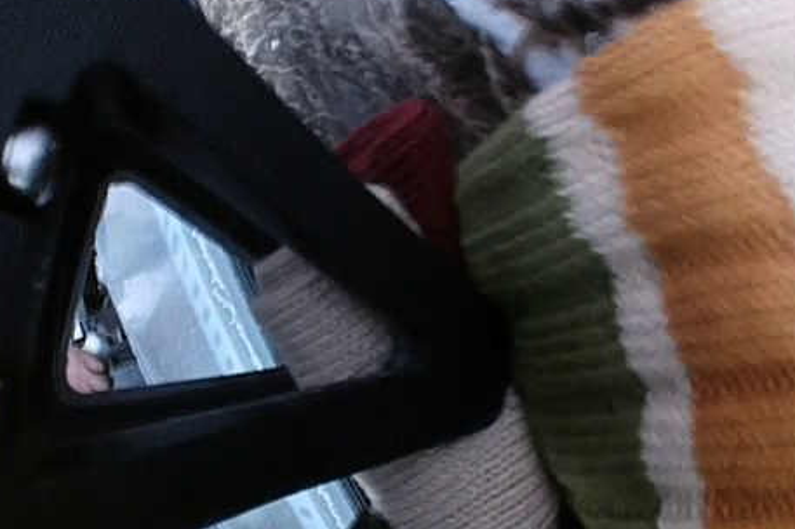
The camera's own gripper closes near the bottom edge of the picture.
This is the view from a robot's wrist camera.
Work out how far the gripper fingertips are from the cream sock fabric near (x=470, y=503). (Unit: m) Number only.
0.012

